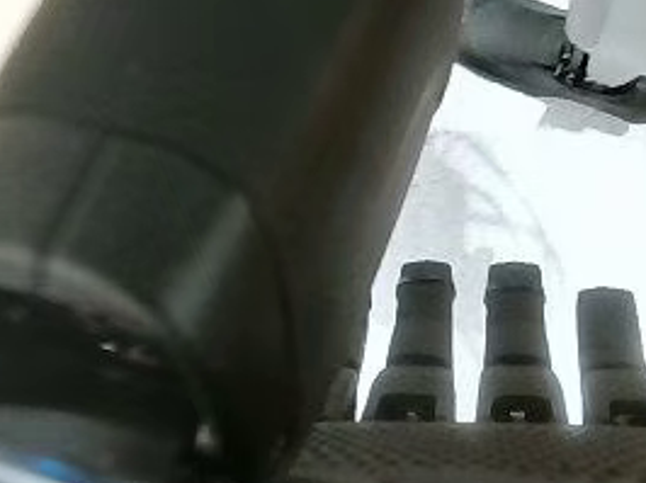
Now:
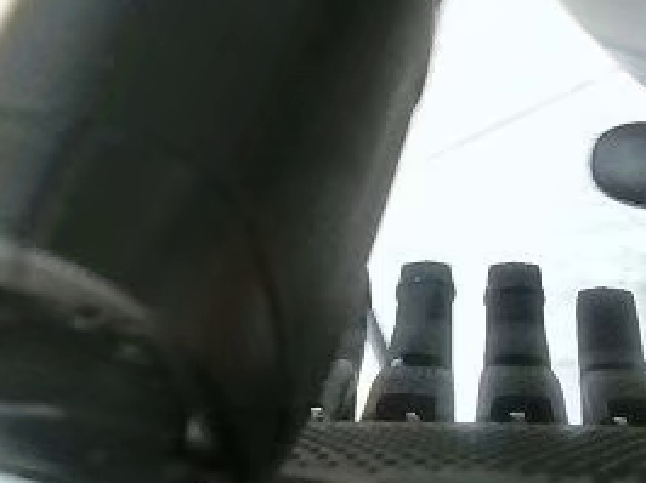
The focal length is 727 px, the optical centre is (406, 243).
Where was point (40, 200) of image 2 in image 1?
on the gripper
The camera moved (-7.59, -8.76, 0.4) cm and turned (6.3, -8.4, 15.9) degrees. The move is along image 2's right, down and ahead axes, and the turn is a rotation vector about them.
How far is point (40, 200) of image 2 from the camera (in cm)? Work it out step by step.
Same point in image 1: it moves with the camera, so can't triangulate
Estimated depth ≈ 4.7 cm
